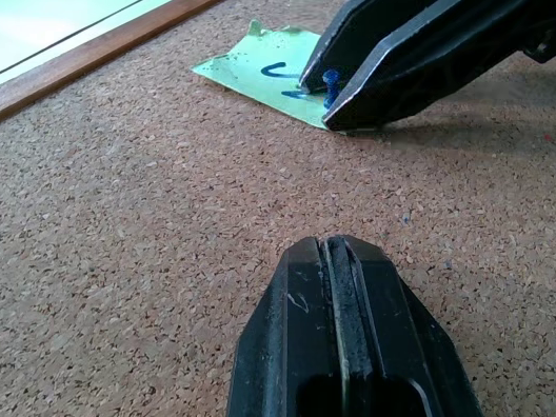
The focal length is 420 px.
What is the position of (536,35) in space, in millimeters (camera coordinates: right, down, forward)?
(77, -52, 122)

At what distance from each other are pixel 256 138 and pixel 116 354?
3.27 inches

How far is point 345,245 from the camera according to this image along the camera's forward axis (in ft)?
0.309

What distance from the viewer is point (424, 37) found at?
124 mm

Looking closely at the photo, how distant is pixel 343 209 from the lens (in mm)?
123

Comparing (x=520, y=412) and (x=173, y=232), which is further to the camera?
(x=173, y=232)

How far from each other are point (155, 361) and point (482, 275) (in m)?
0.083

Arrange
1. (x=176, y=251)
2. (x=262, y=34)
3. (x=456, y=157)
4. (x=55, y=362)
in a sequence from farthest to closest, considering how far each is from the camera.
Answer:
(x=262, y=34), (x=456, y=157), (x=176, y=251), (x=55, y=362)

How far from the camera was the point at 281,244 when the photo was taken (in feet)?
0.376

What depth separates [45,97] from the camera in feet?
0.547

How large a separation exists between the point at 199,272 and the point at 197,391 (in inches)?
1.21

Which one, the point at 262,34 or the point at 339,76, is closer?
the point at 339,76

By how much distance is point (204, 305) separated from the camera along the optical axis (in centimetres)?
10.2

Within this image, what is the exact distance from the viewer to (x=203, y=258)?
0.112 meters

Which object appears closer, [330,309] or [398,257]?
[330,309]

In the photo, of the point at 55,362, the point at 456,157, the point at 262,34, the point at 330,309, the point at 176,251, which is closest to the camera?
the point at 330,309

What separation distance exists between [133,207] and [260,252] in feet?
0.138

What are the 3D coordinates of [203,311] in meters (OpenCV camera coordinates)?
(-0.018, 0.025, 0.101)

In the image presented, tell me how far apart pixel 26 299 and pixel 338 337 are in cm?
8.3

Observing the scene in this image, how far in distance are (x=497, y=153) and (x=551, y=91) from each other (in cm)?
5.1

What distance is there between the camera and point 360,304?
70 millimetres

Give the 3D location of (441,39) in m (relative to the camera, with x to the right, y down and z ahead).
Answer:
(0.049, -0.050, 0.123)

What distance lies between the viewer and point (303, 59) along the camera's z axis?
0.180 meters
